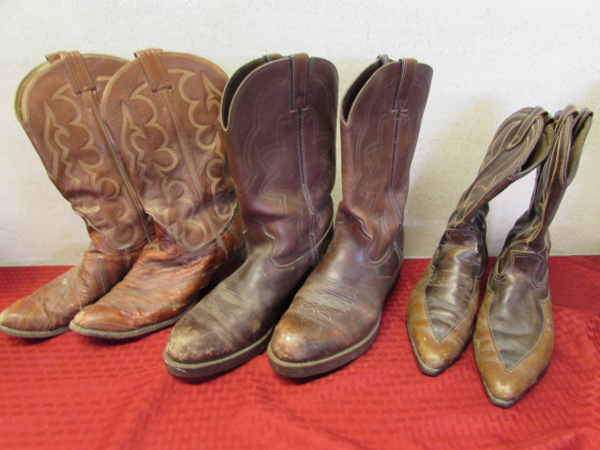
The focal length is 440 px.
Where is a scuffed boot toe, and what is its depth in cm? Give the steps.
Position in the image: (313, 347)
Endpoints: (267, 350), (372, 342)
Size in pixels = sqrt((372 - 267)^2 + (350 - 342)^2) = 105 px
Physical size ≈ 10.5 cm
Distance from the camera = focal length * physical size / size in pixels = 440 * 10.5 / 105 = 44.0 cm
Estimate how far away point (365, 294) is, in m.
0.500
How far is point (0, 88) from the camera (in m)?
0.570
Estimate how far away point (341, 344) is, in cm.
45.5
